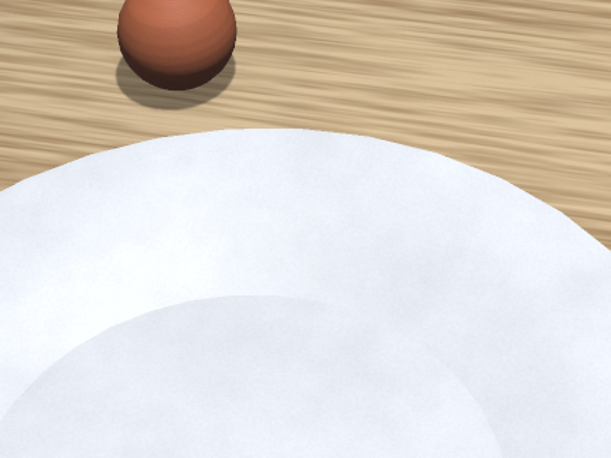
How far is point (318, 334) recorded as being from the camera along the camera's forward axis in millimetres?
515

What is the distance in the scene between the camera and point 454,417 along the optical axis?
1.613 ft

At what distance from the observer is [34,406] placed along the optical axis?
50.3 cm

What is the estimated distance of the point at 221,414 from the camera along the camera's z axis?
19.56 inches

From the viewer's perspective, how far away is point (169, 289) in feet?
1.74

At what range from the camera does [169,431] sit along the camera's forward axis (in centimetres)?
49.4

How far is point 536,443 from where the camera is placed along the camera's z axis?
1.575 feet

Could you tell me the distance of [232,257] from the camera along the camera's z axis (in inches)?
21.01
